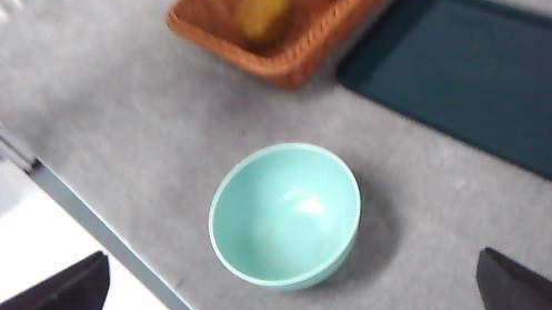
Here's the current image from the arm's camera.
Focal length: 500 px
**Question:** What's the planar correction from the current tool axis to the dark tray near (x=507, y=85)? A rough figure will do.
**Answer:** 19 cm right and 4 cm down

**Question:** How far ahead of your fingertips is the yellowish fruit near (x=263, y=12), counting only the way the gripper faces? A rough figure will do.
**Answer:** 43 cm

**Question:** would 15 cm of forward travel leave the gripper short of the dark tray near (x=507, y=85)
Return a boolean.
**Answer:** True

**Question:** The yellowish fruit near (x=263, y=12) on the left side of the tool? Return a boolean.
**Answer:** True

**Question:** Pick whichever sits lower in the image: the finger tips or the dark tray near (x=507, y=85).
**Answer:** The finger tips

